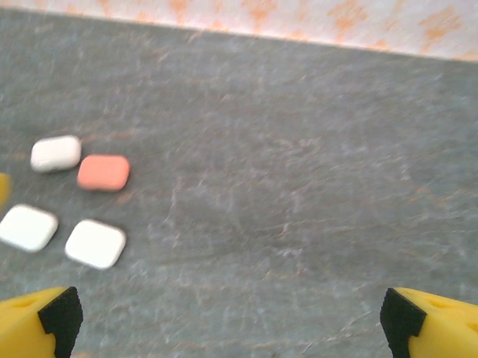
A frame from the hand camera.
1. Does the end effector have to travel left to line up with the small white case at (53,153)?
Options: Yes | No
Yes
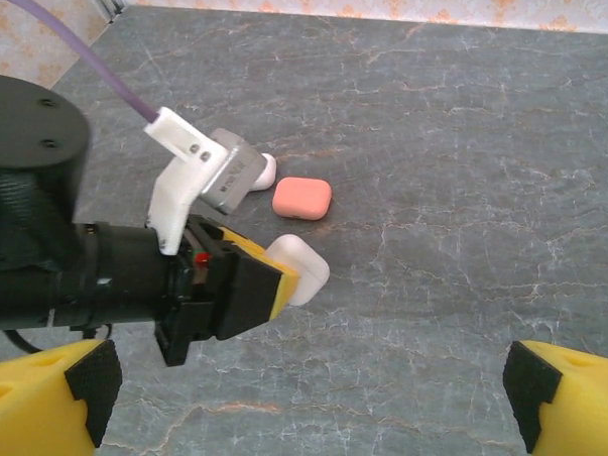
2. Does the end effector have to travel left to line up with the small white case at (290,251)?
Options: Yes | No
Yes
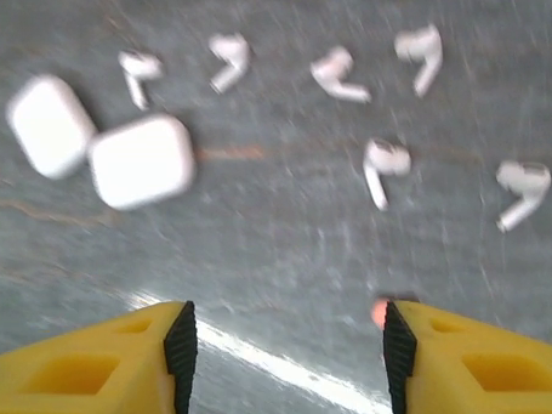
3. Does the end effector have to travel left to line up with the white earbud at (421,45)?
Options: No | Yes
No
